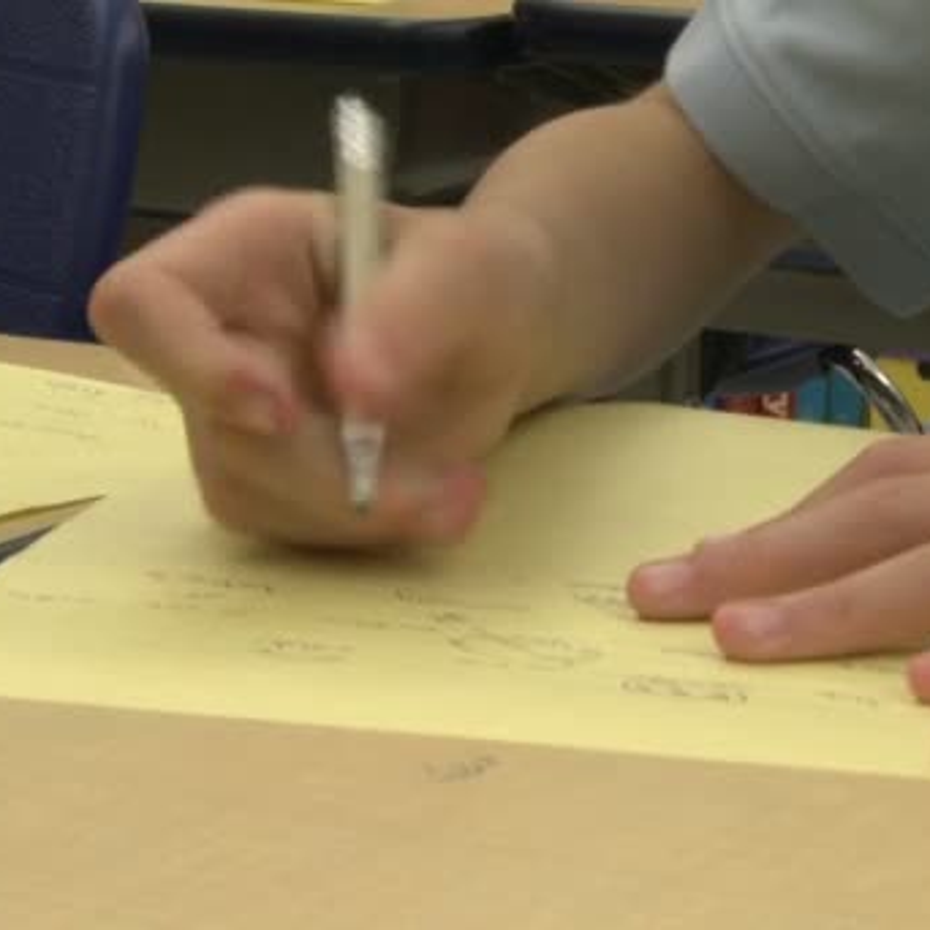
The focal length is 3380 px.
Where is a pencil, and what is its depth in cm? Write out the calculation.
Position in the image: (360, 265)
Edge pixels: (354, 96), (360, 509)
Size in pixels = √((360 - 354)² + (509 - 96)²) = 413 px
True size ≈ 10.5 cm
Depth = focal length · true size / size in pixels = 3380 · 10.5 / 413 = 85.9 cm
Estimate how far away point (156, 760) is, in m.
0.741
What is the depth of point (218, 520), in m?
0.905
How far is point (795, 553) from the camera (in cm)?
84.5
